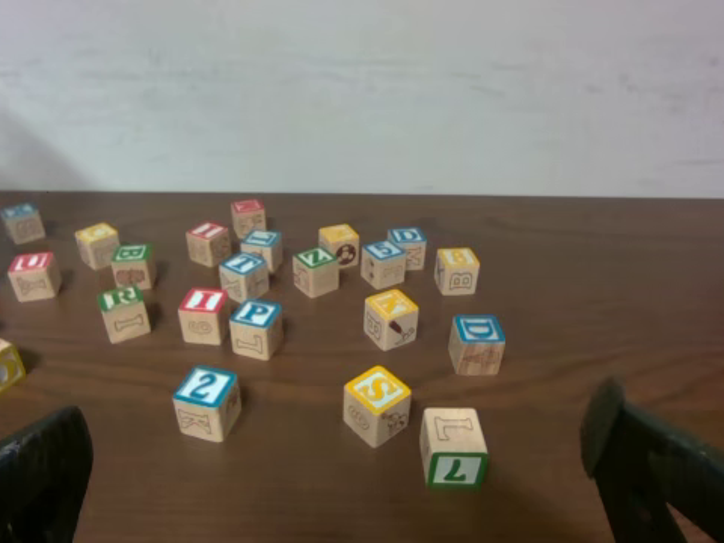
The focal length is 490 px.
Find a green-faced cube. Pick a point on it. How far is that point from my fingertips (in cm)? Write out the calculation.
Where the fingertips would meet: pixel (330, 449), depth ≈ 9.5 cm
Green-faced cube: pixel (454, 457), depth ≈ 25.1 cm
Ahead = object depth − fingertip depth = 25.1 − 9.5 = 15.6 cm
Right of the fingertips ≈ 6.3 cm
Down from the fingertips ≈ 6.2 cm
Distance = √(ahead² + right² + down²) = √(15.6² + 6.3² + 6.2²) = 17.9 cm
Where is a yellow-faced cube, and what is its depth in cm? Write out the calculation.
Position in the image: (374, 392)
Edge pixels: (351, 380), (400, 429)
Apparent span = √((400 − 351)² + (429 − 380)²) = 69 px
Actual span ≈ 4.0 cm
Depth = focal length × actual span / apparent span = 490 × 4.0 / 69 = 28.4 cm
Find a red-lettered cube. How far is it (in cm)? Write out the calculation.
Position in the image: (204, 309)
Edge pixels: (201, 342), (206, 289)
Apparent span = √((206 − 201)² + (342 − 289)²) = 53 px
Actual span ≈ 3.9 cm
Depth = focal length × actual span / apparent span = 490 × 3.9 / 53 = 36.1 cm
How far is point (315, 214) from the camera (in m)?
0.564
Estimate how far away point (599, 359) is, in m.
0.350
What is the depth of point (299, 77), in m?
0.543
